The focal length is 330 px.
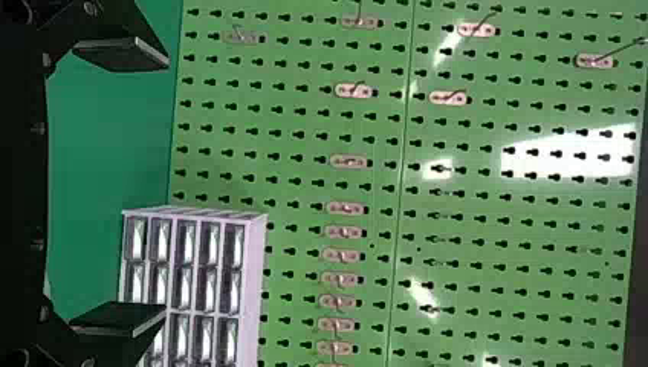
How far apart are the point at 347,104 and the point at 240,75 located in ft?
0.781

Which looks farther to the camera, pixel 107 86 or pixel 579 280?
pixel 579 280

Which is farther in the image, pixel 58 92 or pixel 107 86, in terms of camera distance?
pixel 107 86

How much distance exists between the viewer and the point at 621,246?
689 millimetres

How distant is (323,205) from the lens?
70.5 centimetres

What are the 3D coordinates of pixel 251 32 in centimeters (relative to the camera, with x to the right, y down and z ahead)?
(-15.4, -32.8, 70.6)

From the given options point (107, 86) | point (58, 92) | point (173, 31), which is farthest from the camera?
point (173, 31)

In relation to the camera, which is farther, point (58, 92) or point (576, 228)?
point (576, 228)

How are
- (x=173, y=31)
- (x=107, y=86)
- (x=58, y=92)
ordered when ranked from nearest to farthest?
(x=58, y=92)
(x=107, y=86)
(x=173, y=31)

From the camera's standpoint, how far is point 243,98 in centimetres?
70.7

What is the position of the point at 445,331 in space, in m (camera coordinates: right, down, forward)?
(0.268, 0.318, 0.718)

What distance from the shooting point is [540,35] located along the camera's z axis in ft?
2.336

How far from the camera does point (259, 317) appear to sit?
68.8 centimetres

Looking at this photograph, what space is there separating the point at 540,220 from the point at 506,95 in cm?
27.5

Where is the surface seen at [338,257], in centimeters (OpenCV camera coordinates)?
(3.3, 15.4, 70.6)

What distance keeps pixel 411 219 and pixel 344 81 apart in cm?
32.5

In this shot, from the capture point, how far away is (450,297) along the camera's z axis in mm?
700

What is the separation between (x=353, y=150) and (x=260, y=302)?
378 millimetres

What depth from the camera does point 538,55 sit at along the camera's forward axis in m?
0.689

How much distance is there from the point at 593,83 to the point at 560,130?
111 mm

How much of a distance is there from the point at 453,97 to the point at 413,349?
1.782 ft

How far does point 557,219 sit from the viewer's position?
69.2 centimetres

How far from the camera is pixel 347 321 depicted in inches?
27.72
